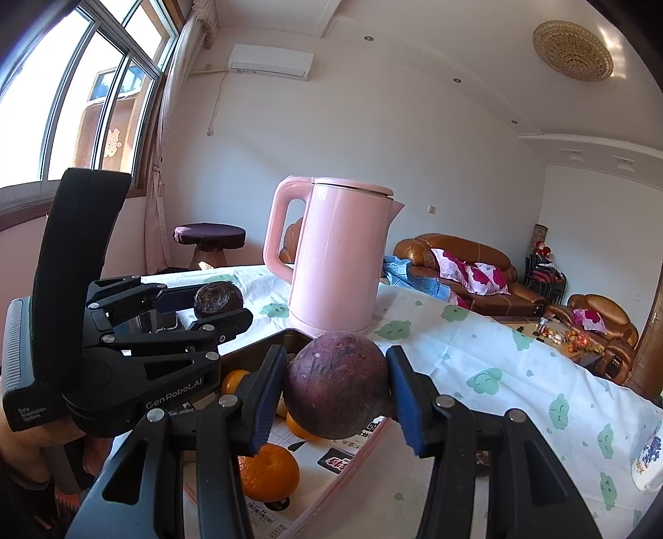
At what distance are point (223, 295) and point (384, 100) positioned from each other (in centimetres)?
287.3

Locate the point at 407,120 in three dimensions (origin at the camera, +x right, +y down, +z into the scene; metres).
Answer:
(0.806, -1.827, 2.297)

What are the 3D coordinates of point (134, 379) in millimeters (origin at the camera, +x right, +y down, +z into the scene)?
(-82, 39, 75)

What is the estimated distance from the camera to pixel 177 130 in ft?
5.746

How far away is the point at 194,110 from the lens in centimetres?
172.4

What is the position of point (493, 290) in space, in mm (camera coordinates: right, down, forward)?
(1750, 53, 2409)

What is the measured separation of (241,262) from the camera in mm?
2372

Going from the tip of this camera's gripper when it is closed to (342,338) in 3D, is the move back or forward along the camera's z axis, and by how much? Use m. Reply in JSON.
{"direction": "back", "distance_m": 0.023}

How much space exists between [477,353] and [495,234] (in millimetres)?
3573

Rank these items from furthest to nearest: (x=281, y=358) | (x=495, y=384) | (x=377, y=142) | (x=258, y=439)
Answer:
(x=377, y=142) → (x=495, y=384) → (x=281, y=358) → (x=258, y=439)

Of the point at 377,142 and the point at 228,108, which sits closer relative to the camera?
the point at 228,108

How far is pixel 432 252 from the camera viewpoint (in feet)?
8.100

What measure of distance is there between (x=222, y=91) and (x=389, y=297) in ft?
8.387

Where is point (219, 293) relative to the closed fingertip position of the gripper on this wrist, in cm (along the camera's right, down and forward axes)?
(-8.7, -3.1, 4.7)

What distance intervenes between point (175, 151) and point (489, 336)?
104.75 inches

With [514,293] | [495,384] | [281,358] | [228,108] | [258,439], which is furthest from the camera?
[514,293]

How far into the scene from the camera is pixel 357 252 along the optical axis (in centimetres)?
34.5

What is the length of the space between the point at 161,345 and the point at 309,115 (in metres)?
2.580

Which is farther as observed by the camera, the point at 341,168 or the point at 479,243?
the point at 479,243

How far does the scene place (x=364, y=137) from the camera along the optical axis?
2.272 m

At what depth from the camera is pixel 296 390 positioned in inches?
3.70

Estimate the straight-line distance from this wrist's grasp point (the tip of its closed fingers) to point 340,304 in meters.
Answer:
0.234

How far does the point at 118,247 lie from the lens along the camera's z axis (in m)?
1.331

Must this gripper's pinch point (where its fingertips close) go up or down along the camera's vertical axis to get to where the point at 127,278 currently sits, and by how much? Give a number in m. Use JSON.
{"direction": "up", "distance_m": 0.042}

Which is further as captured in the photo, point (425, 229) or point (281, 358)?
point (425, 229)

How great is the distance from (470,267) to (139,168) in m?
3.322

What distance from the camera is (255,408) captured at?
0.071 m
